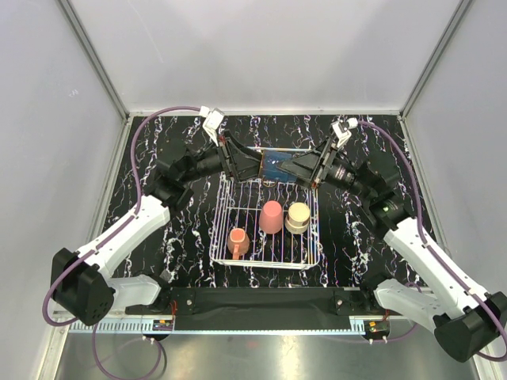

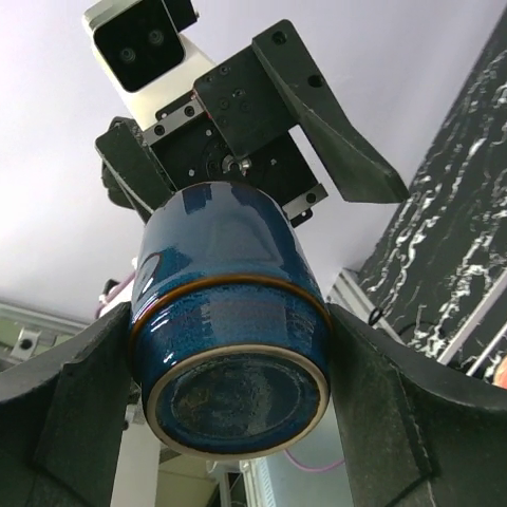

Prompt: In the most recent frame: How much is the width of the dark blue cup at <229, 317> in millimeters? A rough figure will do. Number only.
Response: 58

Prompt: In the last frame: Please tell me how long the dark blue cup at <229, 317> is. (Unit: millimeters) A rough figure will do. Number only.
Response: 91

